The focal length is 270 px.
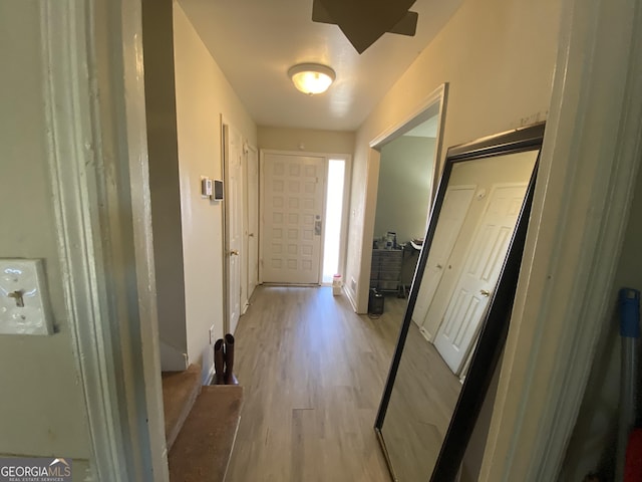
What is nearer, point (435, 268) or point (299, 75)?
point (435, 268)

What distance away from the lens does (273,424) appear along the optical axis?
5.75 ft

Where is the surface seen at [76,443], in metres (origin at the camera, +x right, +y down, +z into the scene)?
(-0.45, 0.37, 0.49)

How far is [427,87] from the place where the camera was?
165cm

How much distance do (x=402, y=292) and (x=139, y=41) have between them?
13.5 feet

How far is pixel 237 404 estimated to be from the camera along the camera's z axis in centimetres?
166

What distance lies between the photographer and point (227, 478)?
1416 millimetres

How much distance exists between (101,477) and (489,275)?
1258mm

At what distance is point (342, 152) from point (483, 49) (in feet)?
9.84

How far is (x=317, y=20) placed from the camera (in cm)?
129

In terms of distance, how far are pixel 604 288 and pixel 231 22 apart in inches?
77.3

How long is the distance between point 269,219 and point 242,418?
9.28ft

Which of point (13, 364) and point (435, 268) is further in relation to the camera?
point (435, 268)

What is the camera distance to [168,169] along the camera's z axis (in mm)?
1432

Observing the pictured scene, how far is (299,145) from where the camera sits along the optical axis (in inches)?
157

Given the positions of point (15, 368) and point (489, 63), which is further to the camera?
point (489, 63)

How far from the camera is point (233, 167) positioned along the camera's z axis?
2.52m

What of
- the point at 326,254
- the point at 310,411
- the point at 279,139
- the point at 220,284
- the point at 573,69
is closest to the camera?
the point at 573,69

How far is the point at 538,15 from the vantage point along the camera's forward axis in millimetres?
861

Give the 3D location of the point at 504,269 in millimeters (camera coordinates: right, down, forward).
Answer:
(629, 98, 916)

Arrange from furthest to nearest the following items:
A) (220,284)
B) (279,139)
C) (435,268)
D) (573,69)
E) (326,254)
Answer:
(326,254), (279,139), (220,284), (435,268), (573,69)

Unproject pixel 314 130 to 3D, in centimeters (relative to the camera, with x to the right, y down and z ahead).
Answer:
(-10, -164, 396)

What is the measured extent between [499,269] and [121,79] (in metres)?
1.21
